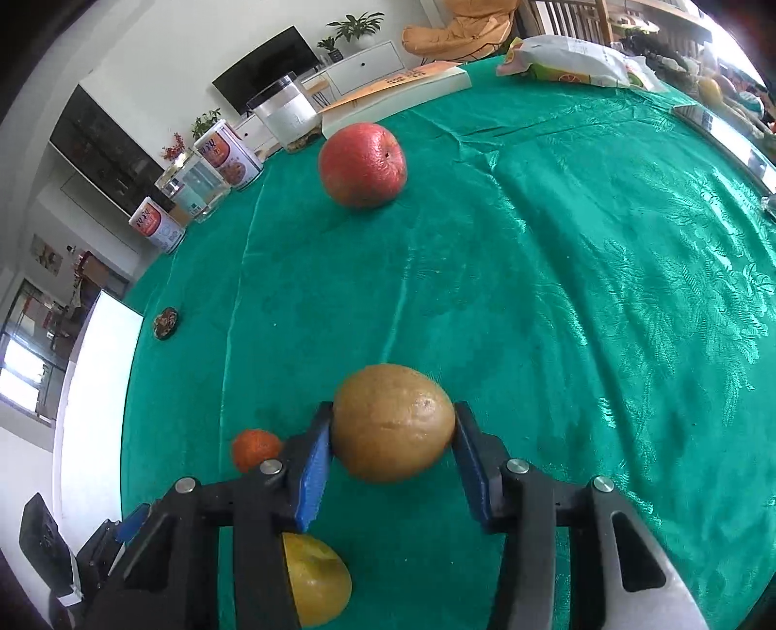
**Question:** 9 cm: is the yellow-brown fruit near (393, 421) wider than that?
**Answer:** Nope.

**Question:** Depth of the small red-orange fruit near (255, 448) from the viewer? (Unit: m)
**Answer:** 0.134 m or so.

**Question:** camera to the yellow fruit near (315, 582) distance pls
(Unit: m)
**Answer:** Roughly 0.084 m from the viewpoint.

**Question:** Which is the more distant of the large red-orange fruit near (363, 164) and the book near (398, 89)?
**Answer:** Looks like the book.

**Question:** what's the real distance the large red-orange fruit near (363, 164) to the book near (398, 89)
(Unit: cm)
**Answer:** Estimated: 22.4 cm.

